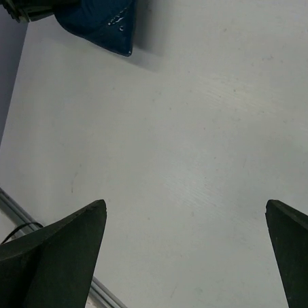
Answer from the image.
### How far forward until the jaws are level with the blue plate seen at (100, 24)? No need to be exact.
32 cm

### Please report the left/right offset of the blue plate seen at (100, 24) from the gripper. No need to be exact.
left by 12 cm

